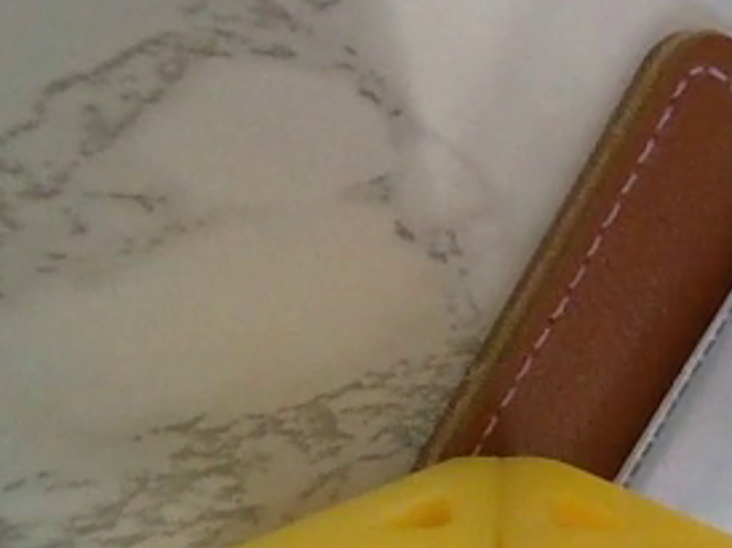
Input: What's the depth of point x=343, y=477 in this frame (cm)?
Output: Roughly 8.8 cm from the viewpoint.
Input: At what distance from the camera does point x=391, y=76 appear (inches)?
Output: Maybe 2.9 in.
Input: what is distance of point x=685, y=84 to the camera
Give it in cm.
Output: I'd estimate 8.2 cm.
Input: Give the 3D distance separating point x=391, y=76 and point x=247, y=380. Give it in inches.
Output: 1.0 in
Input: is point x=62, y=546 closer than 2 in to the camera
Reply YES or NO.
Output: NO
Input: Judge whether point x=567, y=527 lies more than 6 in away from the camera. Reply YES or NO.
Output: NO
